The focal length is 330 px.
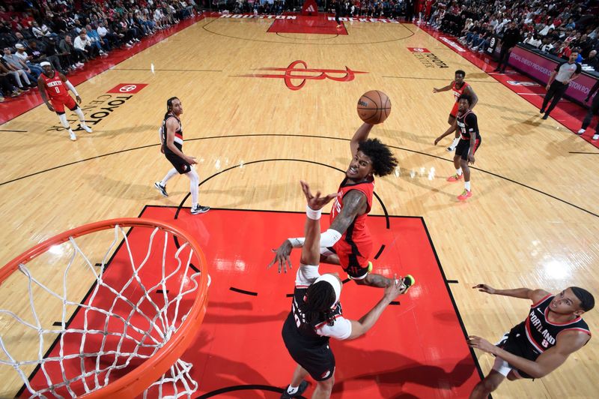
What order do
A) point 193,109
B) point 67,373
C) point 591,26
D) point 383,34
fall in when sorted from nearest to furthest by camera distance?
point 67,373
point 193,109
point 591,26
point 383,34

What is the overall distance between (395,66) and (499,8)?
9.67 metres

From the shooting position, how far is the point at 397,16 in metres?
23.2

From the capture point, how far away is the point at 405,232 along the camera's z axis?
496cm

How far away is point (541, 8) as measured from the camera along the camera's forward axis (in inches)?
665

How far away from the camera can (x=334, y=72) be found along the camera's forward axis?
11820 mm

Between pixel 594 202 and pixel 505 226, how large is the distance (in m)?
2.00

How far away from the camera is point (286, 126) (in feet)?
26.2

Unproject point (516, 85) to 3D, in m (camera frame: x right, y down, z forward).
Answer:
(7.33, -3.84, 11.09)

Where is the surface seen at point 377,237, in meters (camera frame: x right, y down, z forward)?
(1.16, 0.56, 4.86)

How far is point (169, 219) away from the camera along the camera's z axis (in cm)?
512

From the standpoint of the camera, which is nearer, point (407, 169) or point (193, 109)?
point (407, 169)

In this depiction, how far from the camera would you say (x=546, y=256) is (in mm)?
4668

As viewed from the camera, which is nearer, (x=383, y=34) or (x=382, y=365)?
(x=382, y=365)

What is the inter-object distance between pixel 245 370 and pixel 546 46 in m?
15.1

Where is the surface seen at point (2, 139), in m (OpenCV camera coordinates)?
(-6.56, -1.33, 7.25)

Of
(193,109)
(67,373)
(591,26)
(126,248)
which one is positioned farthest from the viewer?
(591,26)

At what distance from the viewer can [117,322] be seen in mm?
3641

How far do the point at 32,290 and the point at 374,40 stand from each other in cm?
1714

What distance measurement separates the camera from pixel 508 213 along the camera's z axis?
17.8 feet

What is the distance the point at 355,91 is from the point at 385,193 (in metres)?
5.40

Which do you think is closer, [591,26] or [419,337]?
[419,337]

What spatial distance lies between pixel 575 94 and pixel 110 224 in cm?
1256
